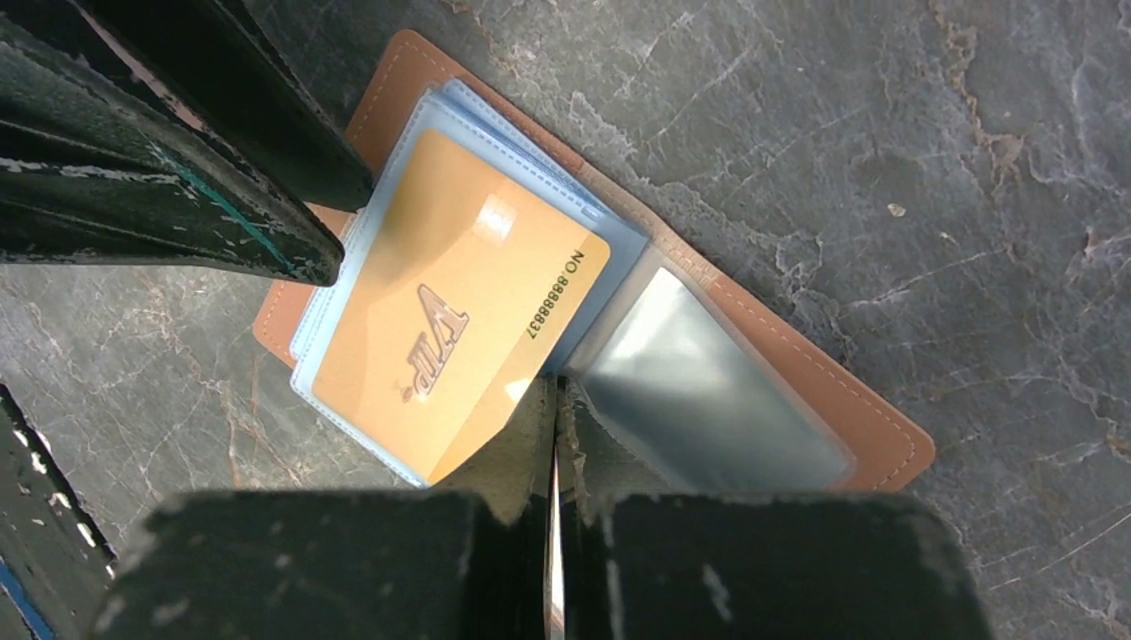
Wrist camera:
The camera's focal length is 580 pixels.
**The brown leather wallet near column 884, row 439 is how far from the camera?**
The depth is 13.7 cm.

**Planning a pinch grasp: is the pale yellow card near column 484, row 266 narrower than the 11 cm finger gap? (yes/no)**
Yes.

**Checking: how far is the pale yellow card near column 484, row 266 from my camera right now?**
14.0 cm.

